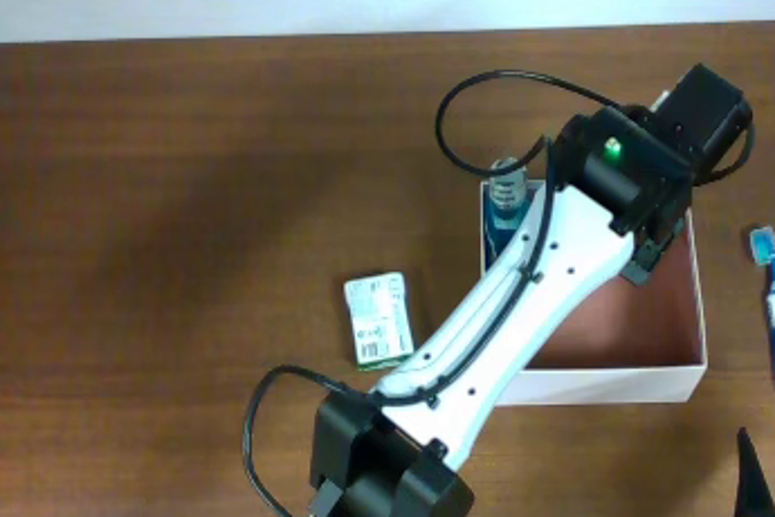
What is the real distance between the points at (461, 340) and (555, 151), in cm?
14.2
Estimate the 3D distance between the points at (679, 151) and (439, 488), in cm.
24.4
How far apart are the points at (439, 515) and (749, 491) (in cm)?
26.0
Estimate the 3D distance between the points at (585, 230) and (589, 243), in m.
0.009
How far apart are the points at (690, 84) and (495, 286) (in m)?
0.200
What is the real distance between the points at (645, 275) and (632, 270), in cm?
1.1
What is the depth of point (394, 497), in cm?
62.5
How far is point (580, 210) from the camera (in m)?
0.602
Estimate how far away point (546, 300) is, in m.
0.591
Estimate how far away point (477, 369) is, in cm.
58.3
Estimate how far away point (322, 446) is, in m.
0.609
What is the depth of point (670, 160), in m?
0.604
